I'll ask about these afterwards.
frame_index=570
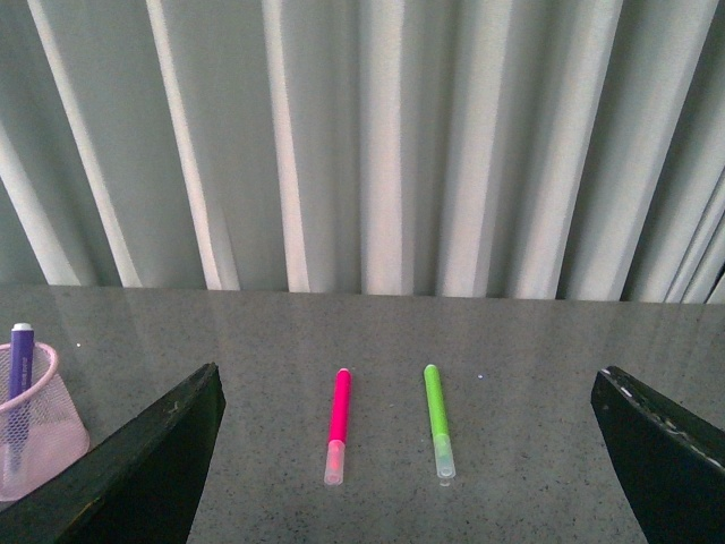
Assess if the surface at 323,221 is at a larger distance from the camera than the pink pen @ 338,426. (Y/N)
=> Y.
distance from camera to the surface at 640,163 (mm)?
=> 537
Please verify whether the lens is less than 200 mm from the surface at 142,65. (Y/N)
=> N.
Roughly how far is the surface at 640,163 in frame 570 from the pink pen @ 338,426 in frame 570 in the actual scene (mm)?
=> 466
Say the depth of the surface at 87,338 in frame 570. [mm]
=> 574
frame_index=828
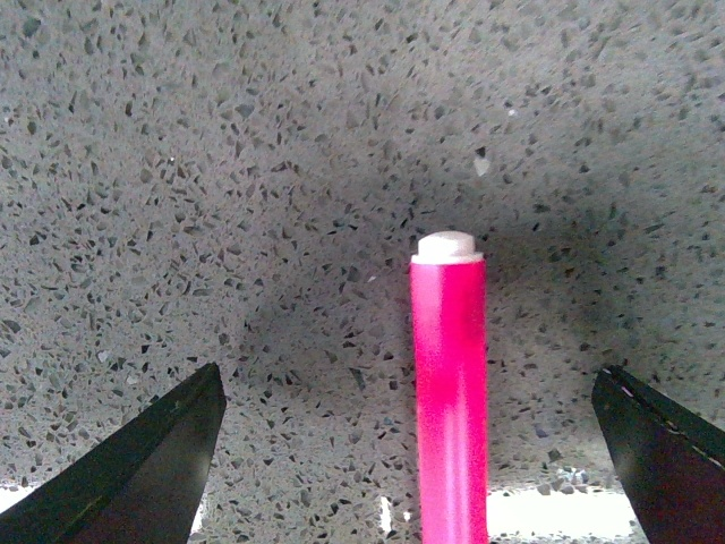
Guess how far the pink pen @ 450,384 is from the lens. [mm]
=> 92
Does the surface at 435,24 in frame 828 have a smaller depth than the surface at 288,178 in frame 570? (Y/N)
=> Y.
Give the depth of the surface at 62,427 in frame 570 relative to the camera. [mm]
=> 379
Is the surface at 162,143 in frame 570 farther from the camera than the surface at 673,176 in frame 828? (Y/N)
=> Y.
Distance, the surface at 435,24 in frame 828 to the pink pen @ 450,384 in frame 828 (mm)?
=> 77
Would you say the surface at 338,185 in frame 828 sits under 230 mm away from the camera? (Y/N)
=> Y.
